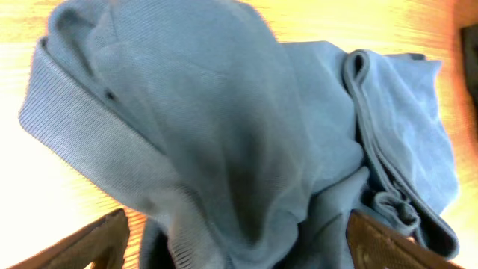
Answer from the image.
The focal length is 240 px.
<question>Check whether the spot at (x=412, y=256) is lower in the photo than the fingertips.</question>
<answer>Yes.</answer>
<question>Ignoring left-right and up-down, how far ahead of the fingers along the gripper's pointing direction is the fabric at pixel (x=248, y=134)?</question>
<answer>5.6 cm ahead.</answer>
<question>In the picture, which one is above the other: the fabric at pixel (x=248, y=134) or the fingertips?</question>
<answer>In the picture, the fabric at pixel (x=248, y=134) is above the fingertips.</answer>
